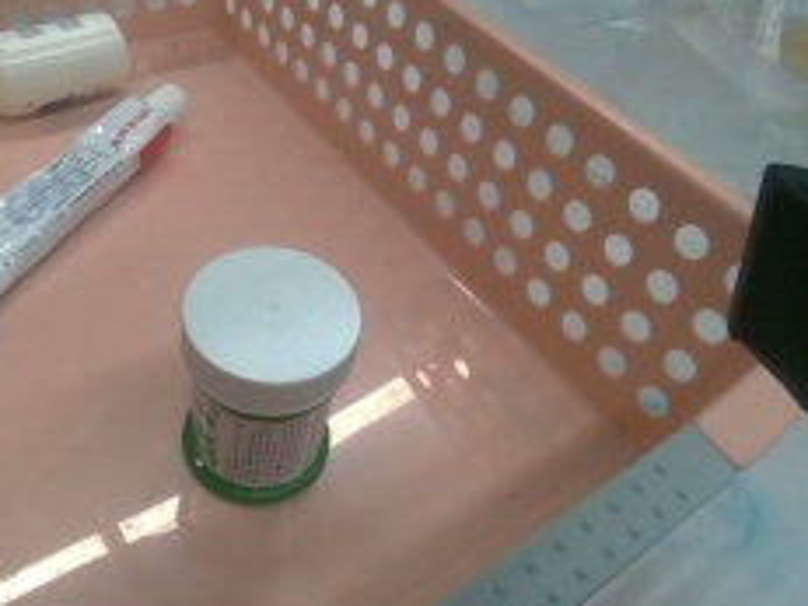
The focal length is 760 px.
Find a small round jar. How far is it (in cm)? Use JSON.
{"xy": [274, 317], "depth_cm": 16.7}
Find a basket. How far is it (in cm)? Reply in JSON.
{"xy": [390, 145], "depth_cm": 27.3}
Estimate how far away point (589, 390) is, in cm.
22.6
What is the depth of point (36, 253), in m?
0.237
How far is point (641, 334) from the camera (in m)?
0.205
